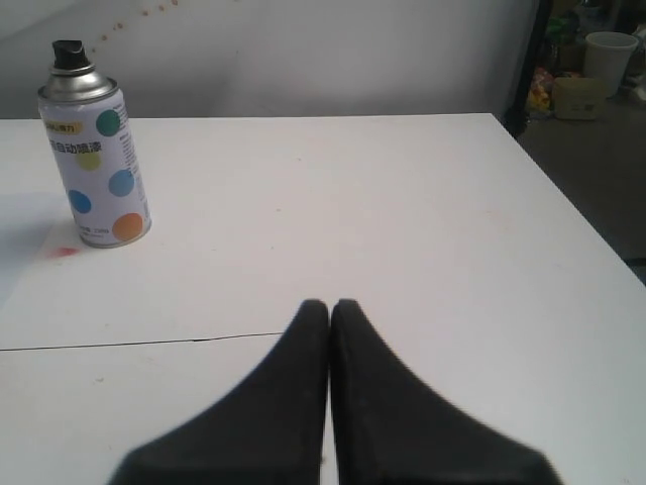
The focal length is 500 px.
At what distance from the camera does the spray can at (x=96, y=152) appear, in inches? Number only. 15.3
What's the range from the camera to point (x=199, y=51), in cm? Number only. 72.1
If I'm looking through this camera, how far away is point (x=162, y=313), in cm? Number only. 37.4
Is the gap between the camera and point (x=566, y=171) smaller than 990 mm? no
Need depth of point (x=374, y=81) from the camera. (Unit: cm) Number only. 75.7
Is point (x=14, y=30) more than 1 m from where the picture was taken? no
